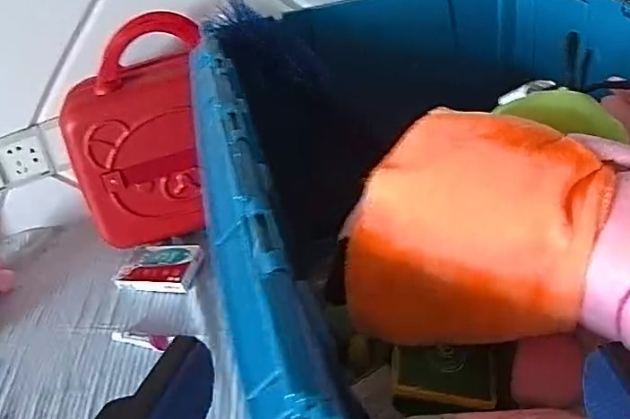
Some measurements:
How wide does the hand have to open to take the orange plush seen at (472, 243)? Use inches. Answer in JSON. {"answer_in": 3.8}
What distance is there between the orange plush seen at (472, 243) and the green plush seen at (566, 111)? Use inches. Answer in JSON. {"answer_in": 5.0}
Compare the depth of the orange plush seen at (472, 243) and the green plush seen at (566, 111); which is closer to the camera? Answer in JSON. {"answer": "orange plush"}
